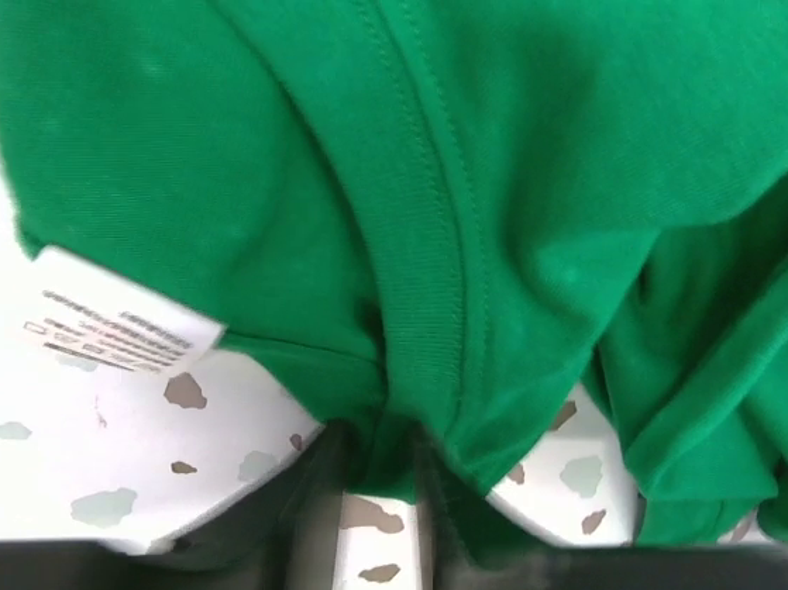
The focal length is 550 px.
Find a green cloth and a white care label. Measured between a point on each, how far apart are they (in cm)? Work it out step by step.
Green cloth: at (450, 210), depth ≈ 10.2 cm
White care label: at (86, 313), depth ≈ 10.1 cm
Offset in the image plane ≈ 7.0 cm
Depth offset = 10.2 - 10.1 = 0.1 cm
Straight-line distance = √(offset in the image plane² + depth offset²) = √(7.0² + 0.1²) = 7.0 cm
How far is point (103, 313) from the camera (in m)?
0.101
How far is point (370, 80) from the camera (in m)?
0.090
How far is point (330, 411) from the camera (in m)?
0.143
